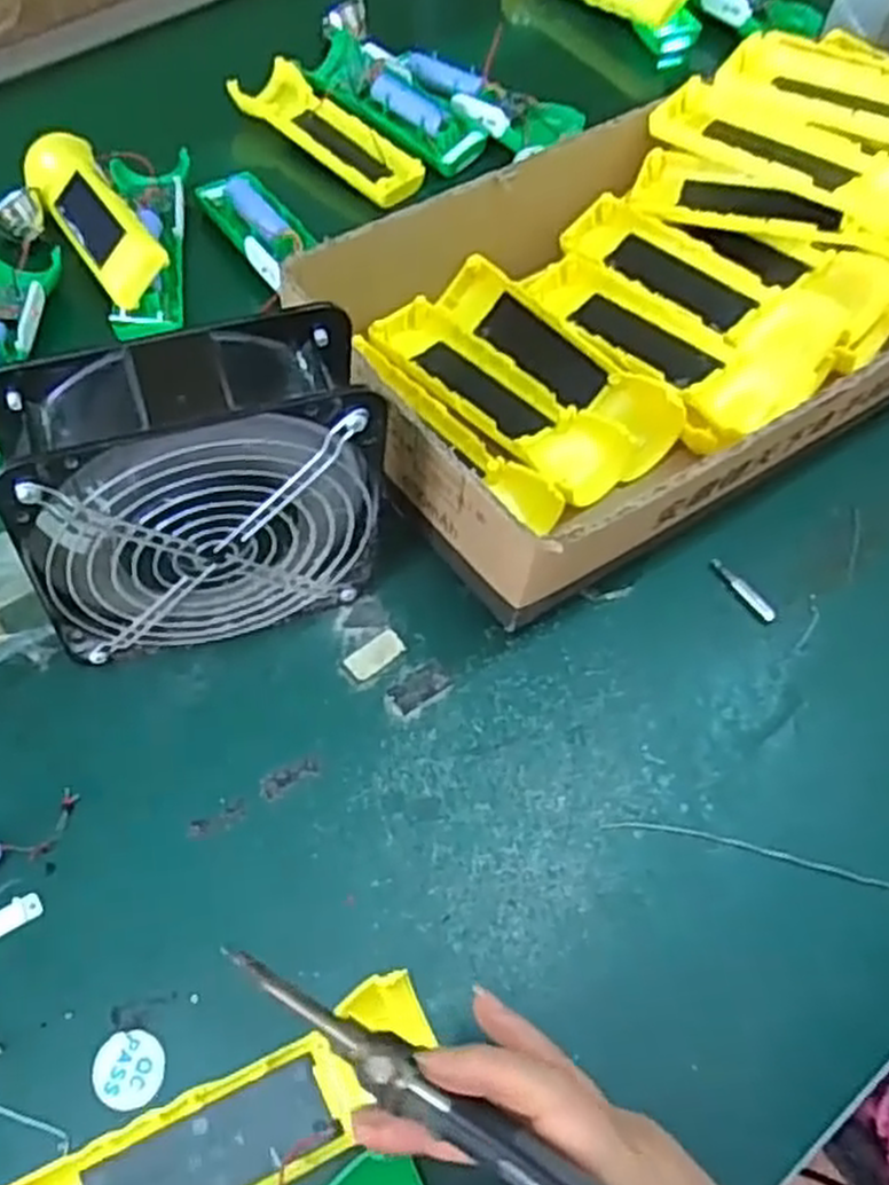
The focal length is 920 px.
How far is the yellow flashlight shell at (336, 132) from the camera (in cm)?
67.5
